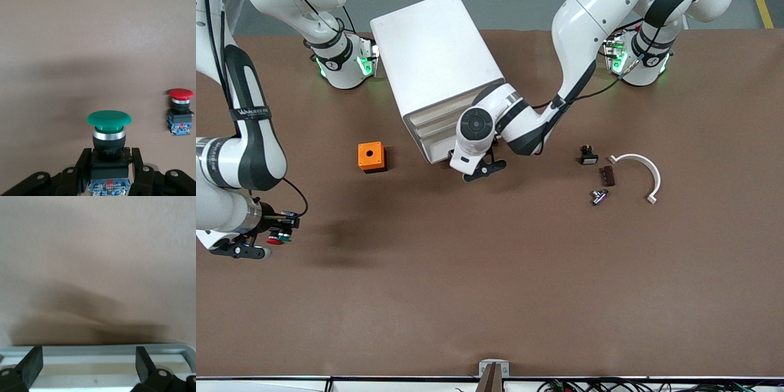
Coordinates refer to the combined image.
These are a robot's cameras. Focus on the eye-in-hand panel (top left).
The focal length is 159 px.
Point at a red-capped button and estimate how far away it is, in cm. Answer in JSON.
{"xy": [181, 112], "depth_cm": 26.2}
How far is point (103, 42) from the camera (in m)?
0.25
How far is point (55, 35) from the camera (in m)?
0.24
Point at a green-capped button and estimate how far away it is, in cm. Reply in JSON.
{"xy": [109, 120], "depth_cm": 13.0}
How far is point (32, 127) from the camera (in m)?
0.28
